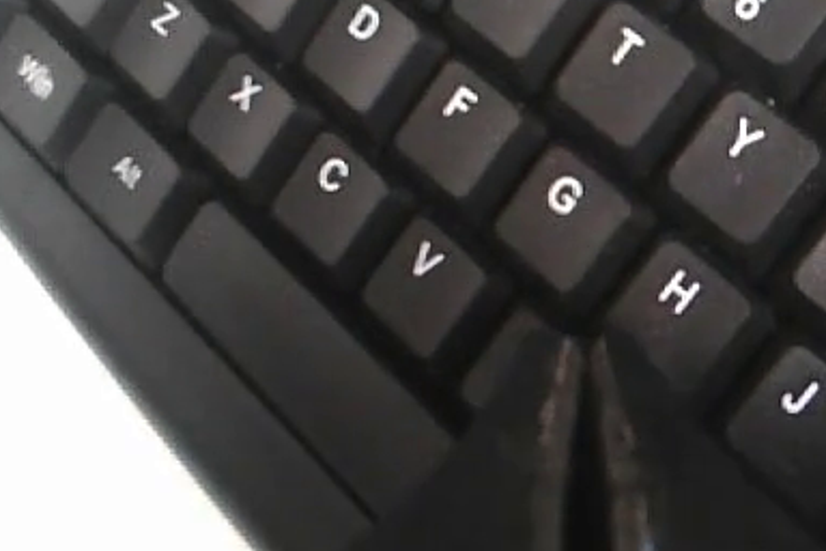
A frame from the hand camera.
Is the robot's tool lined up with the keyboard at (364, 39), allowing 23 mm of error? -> no
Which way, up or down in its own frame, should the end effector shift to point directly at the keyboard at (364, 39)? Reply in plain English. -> To aim directly at the keyboard at (364, 39), the end effector must shift, in its own frame, up.
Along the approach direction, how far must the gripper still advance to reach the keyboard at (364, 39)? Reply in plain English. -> The forward offset of the keyboard at (364, 39) from the gripper's fingertips along the gripper's pointing direction is 1.7 in.
